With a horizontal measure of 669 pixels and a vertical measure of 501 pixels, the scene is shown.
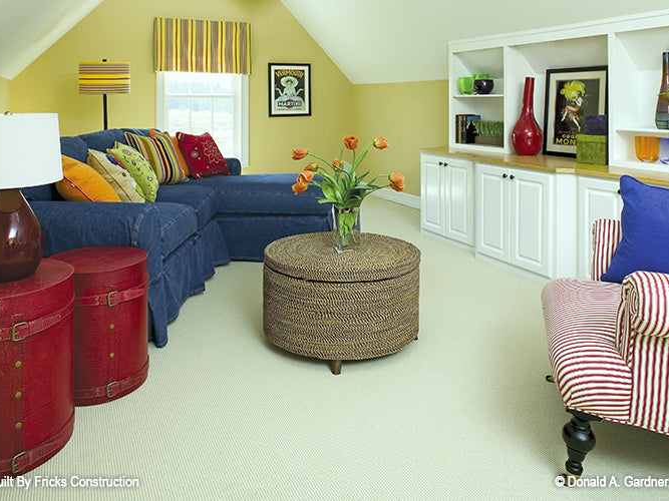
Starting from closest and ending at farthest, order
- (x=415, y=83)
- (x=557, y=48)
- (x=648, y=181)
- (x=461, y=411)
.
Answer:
(x=461, y=411), (x=648, y=181), (x=557, y=48), (x=415, y=83)

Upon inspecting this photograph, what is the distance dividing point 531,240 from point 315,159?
4293 millimetres

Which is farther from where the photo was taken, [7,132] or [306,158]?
[306,158]

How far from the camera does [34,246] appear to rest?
214cm

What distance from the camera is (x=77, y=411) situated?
7.96 feet

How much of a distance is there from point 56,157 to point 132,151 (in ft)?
6.27

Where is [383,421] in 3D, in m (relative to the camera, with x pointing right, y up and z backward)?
(0.17, -0.61, -2.37)

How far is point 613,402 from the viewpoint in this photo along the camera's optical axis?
1.84m

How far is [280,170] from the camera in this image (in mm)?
8014

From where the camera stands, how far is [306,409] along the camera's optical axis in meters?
2.46

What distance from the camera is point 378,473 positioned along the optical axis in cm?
203

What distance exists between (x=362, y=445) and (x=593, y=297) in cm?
94

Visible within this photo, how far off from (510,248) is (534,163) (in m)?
0.59

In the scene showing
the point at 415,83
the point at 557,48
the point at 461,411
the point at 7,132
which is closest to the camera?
the point at 7,132

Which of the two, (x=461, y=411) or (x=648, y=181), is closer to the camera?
(x=461, y=411)

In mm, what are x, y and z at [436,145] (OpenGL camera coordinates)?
(1038, 1063, -6774)

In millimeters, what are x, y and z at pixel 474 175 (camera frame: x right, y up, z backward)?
(1027, 547, -4891)

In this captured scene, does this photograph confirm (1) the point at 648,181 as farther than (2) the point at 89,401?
Yes

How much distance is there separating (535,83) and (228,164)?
8.30 ft

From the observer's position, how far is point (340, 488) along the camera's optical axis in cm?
195

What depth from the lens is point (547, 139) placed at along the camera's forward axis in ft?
16.2

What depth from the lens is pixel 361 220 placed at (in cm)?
631

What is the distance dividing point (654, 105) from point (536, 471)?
2.80m
